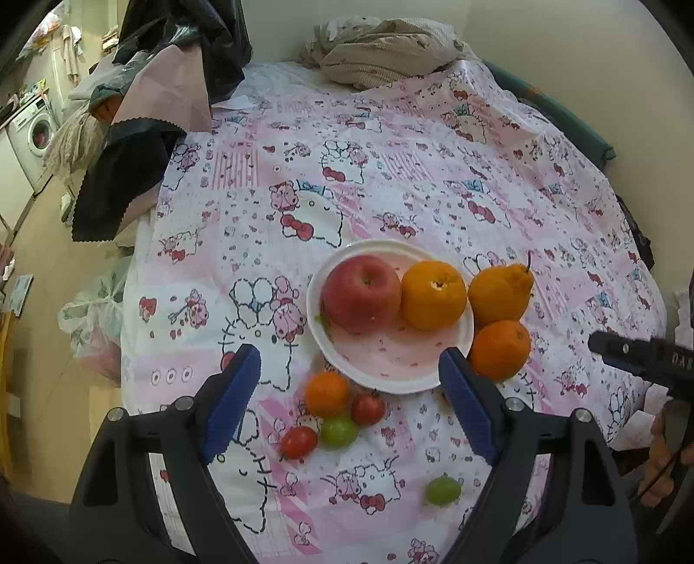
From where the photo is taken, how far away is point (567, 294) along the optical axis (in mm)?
356

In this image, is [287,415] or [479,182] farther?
[479,182]

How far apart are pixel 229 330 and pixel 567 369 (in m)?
0.46

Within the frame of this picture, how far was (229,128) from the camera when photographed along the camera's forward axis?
48.7cm

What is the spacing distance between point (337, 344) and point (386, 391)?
72 mm

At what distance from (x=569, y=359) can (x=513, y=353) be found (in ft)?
0.57

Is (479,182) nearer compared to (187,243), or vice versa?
(187,243)

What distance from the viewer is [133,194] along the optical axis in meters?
0.32

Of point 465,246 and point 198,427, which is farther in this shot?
point 465,246

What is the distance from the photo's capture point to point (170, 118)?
314mm

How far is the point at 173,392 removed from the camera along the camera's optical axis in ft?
0.70

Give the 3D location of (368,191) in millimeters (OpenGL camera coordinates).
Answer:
(33, 148, -442)

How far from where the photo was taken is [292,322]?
0.936 feet

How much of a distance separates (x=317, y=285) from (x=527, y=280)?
0.25m

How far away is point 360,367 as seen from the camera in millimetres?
264

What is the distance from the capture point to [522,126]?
551mm

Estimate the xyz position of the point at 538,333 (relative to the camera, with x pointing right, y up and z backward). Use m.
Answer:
(0.281, -0.083, -0.319)

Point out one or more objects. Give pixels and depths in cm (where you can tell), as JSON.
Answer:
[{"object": "mandarin", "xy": [326, 394], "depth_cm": 22.2}, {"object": "white plate", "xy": [404, 369], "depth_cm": 27.7}, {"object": "bundled beige cloth", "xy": [386, 57], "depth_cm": 63.5}, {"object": "washing machine", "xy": [35, 130]}, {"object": "red apple", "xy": [361, 293], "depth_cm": 25.5}, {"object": "round orange", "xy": [500, 349], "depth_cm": 24.5}]
